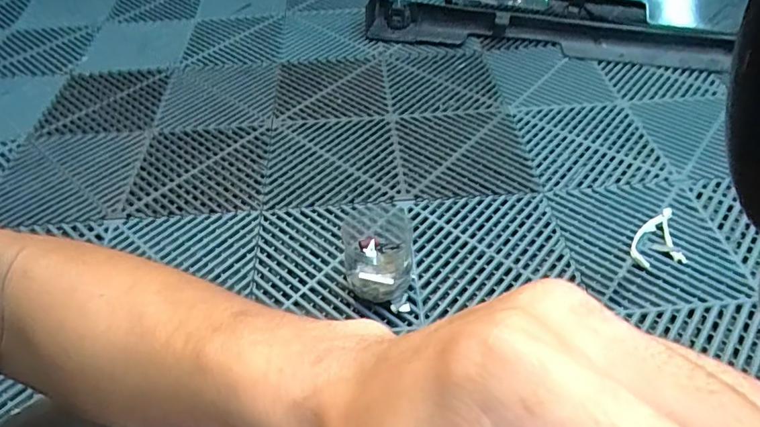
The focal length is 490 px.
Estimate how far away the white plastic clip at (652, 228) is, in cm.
62.6
